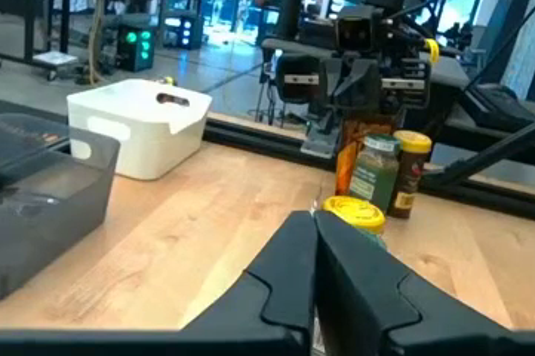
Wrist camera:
[request] If the end effector travels 12 cm straight along where it's pointed, does it stop short of the yellow lid seen at (357, 211)? (Y/N)
[reply] Y
[request] how far left or right do the fingers have to go to be in line with the yellow lid seen at (357, 211)
[reply] right by 6 cm
